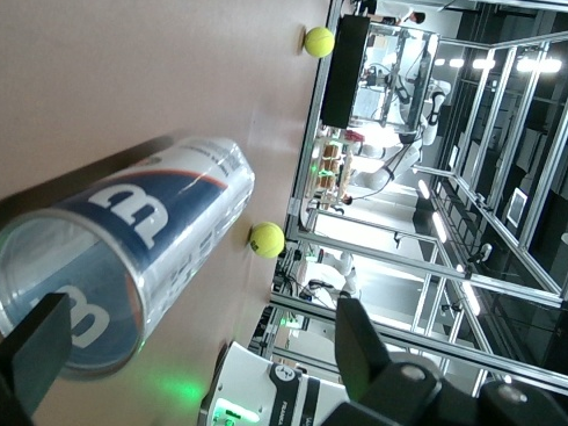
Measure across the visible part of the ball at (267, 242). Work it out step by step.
True span ≈ 6.6 cm
Edge pixels: (267, 222), (267, 257)
Span in the image = 257 - 222 = 35 px
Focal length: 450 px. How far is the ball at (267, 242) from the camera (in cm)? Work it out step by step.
Depth = focal length · true span / span in the image = 450 · 6.6 / 35 = 84.9 cm
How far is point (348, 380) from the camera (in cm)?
13.3
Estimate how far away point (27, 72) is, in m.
0.189
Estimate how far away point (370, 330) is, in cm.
12.9
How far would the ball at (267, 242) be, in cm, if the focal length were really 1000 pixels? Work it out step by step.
Depth = focal length · true span / span in the image = 1000 · 6.6 / 35 = 188.6 cm
